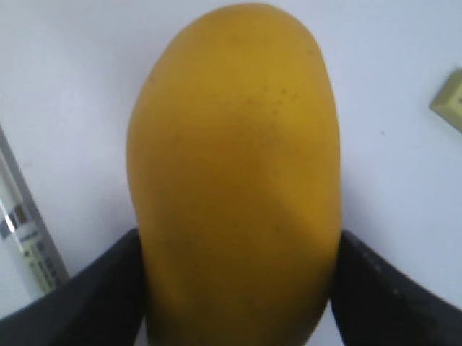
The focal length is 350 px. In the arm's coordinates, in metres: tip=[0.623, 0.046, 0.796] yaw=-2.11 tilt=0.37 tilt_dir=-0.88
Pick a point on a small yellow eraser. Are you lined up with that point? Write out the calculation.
Small yellow eraser: pixel (446, 104)
Going straight down, the gripper lands at: (239, 264)
Offset right in the picture ~ 0.087 m
Offset up in the picture ~ 0.058 m
Picture right, in the arm's axes = (cos(yaw), sin(yaw)) = (cos(-2.11), sin(-2.11)) = (-0.513, -0.858)
Picture up, in the arm's axes = (-sin(yaw), cos(yaw)) = (0.858, -0.513)
Move = offset right * picture right + offset up * picture up = 0.087 * (-0.513, -0.858) + 0.058 * (0.858, -0.513) = (0.005, -0.104) m
Target = tip + move = (0.623, 0.046) + (0.005, -0.104) = (0.628, -0.058) m
Distance to move = sqrt(0.005**2 + (-0.104)**2) = 0.104 m
Lined up (within 0.02 m)? 0.104 >= 0.02, so no
